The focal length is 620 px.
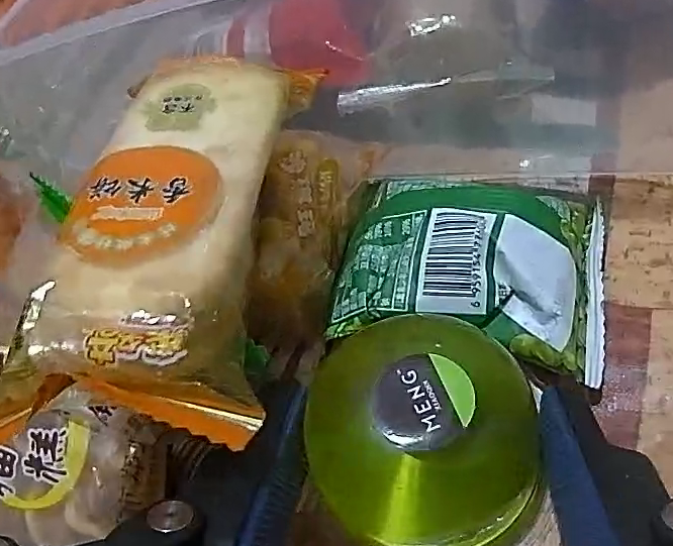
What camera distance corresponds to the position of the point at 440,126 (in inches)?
6.12

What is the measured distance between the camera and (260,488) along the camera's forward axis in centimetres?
8.7

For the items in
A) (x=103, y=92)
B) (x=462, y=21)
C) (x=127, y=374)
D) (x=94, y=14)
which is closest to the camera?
(x=127, y=374)

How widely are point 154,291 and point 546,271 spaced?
0.08 m

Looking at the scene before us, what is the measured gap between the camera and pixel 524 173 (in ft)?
0.54

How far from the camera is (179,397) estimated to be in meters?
0.10

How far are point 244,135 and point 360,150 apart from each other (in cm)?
5.0

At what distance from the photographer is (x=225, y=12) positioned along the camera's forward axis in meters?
0.14

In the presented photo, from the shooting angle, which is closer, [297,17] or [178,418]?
[178,418]

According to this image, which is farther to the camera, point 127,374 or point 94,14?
point 94,14

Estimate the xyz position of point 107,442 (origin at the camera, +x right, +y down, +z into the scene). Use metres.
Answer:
(-0.047, 0.034, 0.118)

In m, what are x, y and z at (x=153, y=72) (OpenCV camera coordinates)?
(-0.045, -0.048, 0.142)

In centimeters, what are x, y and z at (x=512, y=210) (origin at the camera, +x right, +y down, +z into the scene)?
(3.8, -1.4, 13.2)

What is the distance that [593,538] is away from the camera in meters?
0.08

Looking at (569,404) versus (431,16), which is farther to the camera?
(431,16)

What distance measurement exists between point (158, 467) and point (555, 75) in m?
0.12

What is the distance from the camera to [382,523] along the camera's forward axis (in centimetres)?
10.1

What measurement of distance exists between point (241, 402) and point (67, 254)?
0.140ft

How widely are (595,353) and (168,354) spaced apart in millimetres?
85

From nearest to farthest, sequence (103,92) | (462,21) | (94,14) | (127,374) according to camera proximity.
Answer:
(127,374), (462,21), (103,92), (94,14)

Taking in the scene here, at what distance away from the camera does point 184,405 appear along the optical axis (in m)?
0.10

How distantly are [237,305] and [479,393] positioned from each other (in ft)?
0.14

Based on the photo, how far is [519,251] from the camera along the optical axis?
0.413ft
